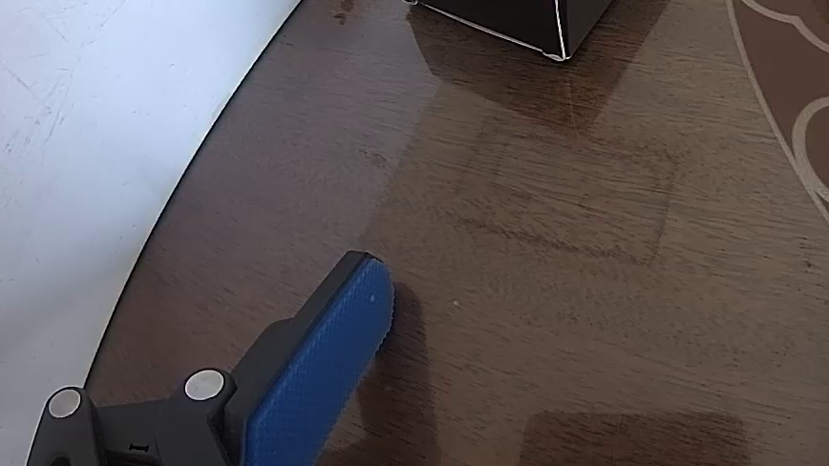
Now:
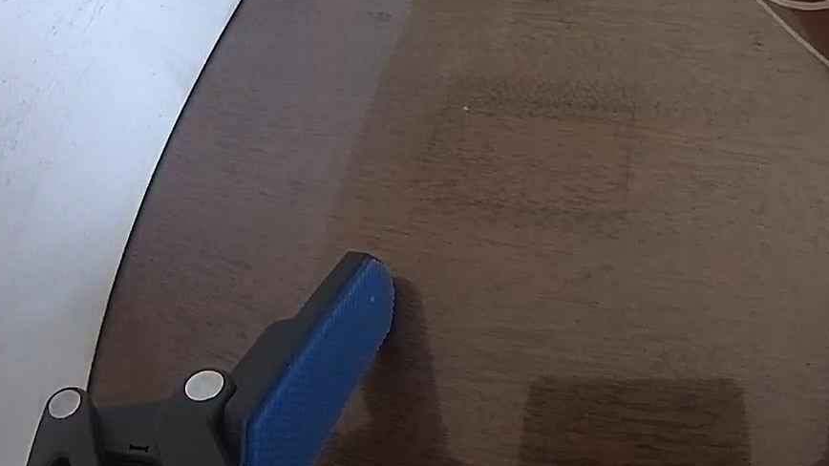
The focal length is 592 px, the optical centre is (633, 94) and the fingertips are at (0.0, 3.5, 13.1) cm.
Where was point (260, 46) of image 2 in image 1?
[244, 163]
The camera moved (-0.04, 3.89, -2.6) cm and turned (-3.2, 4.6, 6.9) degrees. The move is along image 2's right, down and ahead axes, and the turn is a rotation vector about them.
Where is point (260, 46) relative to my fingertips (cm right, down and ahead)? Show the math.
Match in image 1: (244, 163)
Lens distortion: too large to triangulate
Estimated depth ≈ 15.3 cm
Right of the camera ≈ -11.3 cm
Down from the camera ≈ -1.5 cm
From the fingertips = (right, down, depth) - fingertips = (-11.3, -1.5, 15.3) - (0.0, 3.5, 13.1) = (-11.3, -5.0, 2.2) cm
Would the fingertips close on that exact spot? no
